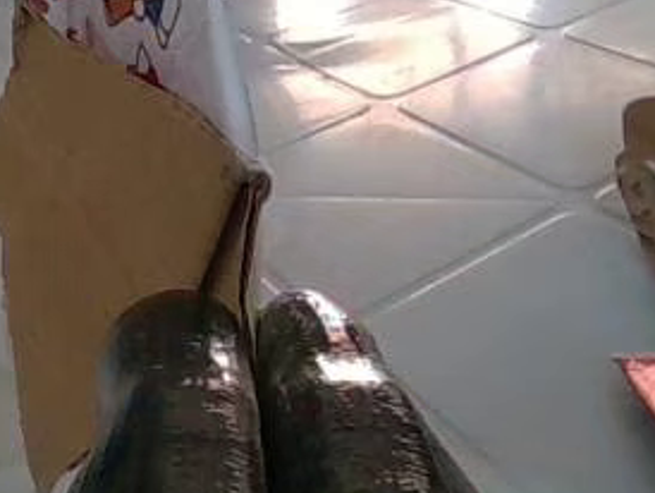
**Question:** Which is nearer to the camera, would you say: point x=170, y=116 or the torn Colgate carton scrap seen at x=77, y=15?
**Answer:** Point x=170, y=116

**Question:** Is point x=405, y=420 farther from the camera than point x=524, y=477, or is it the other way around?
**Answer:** Point x=524, y=477

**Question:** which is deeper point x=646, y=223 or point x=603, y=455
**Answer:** Point x=646, y=223

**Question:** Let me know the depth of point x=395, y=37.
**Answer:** 517 mm

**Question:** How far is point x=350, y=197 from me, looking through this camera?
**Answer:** 362 mm

